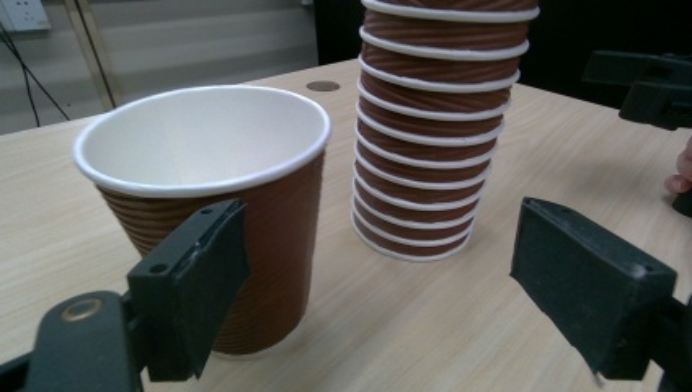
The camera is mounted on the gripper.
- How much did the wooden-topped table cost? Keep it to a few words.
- Can't tell from the photo.
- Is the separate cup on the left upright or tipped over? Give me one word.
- Upright
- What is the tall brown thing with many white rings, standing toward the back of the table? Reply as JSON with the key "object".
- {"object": "stack of paper cups"}
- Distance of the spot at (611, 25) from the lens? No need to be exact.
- 23 in
